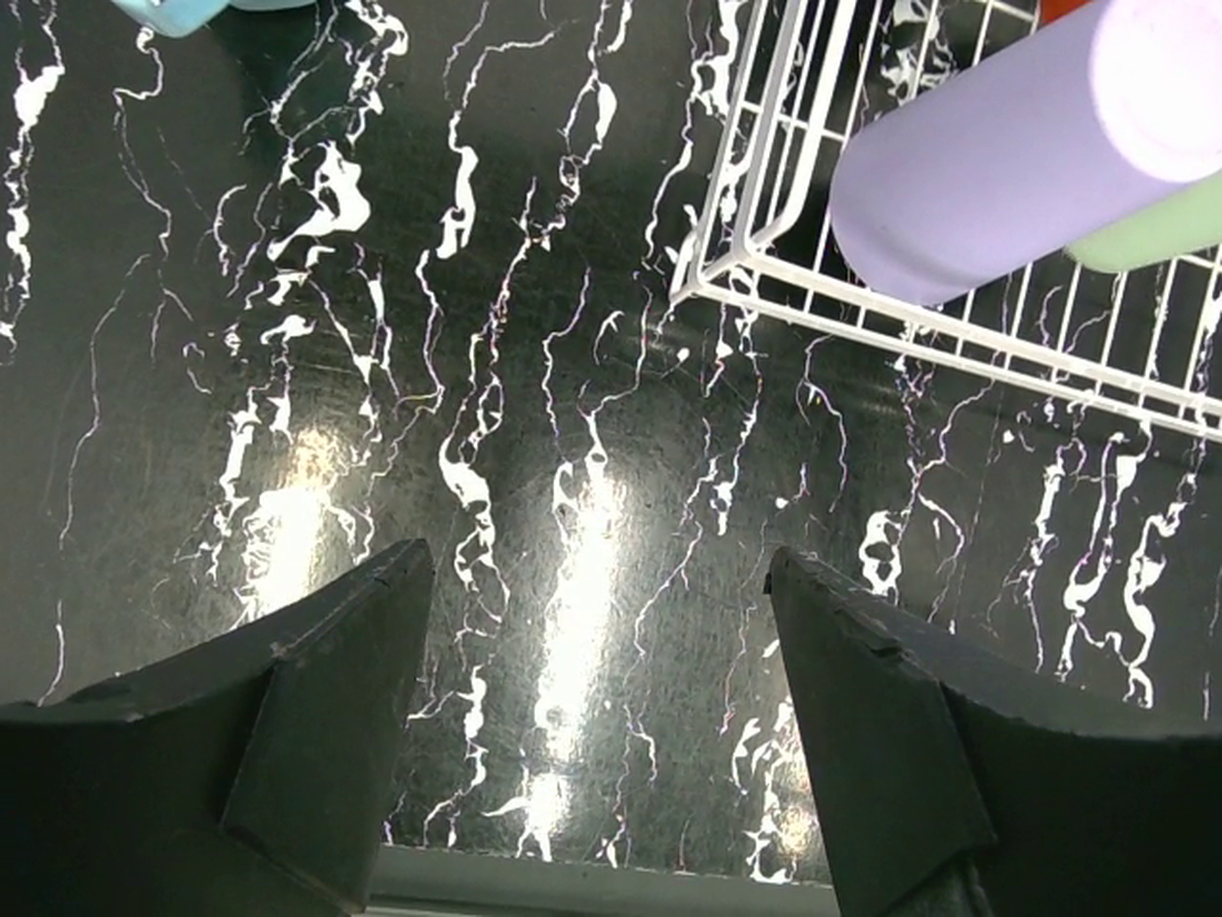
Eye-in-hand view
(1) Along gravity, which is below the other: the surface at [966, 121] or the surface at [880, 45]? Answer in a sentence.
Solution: It's the surface at [880, 45].
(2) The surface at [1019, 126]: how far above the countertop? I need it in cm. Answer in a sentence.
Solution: It's 14.6 centimeters up.
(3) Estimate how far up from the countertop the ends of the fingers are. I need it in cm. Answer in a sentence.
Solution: The tips are 20.9 centimeters up.
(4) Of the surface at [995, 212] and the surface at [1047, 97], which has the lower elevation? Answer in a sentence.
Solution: It's the surface at [995, 212].
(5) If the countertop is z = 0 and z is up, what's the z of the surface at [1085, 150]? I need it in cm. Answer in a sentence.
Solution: It's 16.4 centimeters up.
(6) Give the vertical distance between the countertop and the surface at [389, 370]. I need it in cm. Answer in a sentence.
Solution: It's 0.0 centimeters up.
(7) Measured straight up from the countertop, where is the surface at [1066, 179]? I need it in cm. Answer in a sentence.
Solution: It's 15.3 centimeters up.
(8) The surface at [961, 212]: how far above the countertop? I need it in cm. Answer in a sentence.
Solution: Its height is 11.3 centimeters.
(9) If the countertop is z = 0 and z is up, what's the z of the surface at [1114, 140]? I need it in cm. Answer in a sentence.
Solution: It's 17.2 centimeters up.
